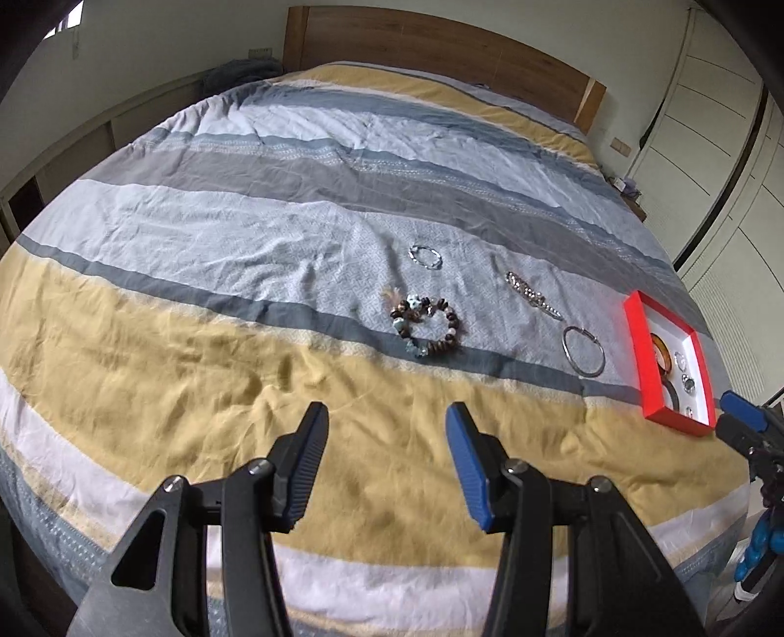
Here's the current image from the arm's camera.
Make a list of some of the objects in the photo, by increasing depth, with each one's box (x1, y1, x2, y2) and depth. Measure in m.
1. brown beaded bracelet: [390, 294, 460, 358], 0.286 m
2. silver hair clip: [505, 271, 564, 321], 0.343 m

